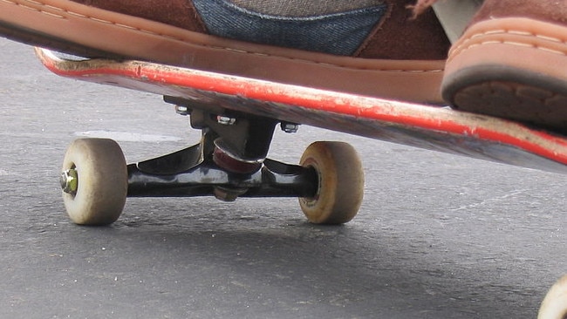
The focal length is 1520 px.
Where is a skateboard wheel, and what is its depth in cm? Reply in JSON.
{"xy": [94, 181], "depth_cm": 92.6}
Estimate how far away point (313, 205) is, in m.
0.997
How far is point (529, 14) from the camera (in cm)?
63.8
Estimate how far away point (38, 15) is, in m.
0.800
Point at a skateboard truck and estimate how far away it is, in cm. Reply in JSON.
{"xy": [218, 174], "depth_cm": 95.5}
